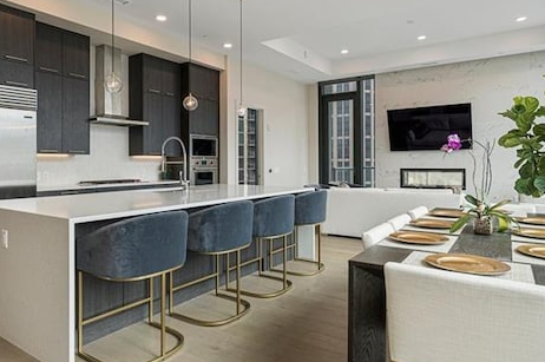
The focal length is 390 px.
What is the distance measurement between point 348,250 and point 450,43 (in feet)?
15.5

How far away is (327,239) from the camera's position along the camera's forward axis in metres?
5.88

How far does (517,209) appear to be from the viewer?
12.2 feet

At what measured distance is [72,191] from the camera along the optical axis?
4680 mm

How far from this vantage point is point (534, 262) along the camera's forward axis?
1805 mm

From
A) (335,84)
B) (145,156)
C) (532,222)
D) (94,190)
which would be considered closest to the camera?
(532,222)

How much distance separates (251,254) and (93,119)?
2985 millimetres

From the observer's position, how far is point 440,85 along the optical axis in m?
7.96

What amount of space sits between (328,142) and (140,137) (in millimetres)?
5014

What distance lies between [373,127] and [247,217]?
6.40 metres

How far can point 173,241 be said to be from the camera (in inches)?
96.4

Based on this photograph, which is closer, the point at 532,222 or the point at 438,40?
the point at 532,222

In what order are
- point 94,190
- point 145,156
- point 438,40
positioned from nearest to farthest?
point 94,190 → point 145,156 → point 438,40

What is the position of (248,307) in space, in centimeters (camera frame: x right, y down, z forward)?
(-20, 103, 325)

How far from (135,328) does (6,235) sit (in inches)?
42.8

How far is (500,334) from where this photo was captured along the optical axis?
133 centimetres

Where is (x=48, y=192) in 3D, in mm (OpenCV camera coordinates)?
(-2621, 132, 4493)

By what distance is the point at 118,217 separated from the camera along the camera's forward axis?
94.9 inches

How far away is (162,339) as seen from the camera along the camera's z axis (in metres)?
2.44

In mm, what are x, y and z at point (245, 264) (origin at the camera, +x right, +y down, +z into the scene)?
(-268, 829, 3928)

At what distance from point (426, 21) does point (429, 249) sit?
527 cm

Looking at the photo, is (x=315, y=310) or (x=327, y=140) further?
(x=327, y=140)

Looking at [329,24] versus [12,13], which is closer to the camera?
[12,13]
